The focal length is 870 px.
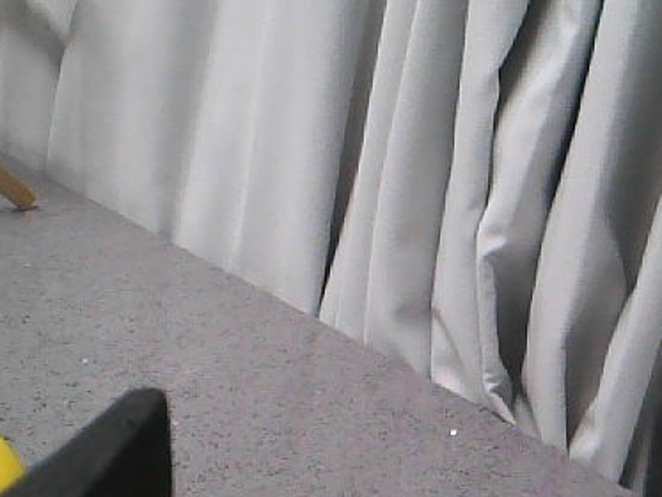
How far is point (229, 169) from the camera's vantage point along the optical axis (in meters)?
0.825

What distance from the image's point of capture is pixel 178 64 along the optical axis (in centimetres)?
83.7

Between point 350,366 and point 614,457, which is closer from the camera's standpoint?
point 614,457

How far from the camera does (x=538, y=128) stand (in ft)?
1.889

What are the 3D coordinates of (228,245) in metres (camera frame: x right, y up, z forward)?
(-0.096, 0.003, 0.833)

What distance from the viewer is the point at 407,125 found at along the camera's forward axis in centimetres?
65.1

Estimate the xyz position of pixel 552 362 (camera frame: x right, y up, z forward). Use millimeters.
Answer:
(159, -83, 617)

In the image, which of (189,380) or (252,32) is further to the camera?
(252,32)

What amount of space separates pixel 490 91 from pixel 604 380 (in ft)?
0.719

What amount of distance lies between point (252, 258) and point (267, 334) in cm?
10.3

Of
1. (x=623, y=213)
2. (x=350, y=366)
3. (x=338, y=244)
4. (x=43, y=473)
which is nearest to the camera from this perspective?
(x=43, y=473)

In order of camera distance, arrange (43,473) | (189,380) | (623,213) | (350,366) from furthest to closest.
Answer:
1. (350,366)
2. (189,380)
3. (623,213)
4. (43,473)

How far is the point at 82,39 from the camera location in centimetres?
88.5

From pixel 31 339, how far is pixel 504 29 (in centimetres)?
40.7

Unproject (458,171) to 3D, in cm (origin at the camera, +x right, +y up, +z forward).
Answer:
(9.4, 5.7, 63.1)

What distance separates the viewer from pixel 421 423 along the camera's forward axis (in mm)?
644

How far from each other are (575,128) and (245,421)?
0.301 meters

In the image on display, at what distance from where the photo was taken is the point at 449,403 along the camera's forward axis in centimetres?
67.5

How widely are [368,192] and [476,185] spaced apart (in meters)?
0.112

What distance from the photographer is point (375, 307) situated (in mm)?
719

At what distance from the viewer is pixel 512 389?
0.664m

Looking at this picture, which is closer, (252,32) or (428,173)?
(428,173)

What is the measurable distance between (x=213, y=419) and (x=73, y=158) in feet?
1.431
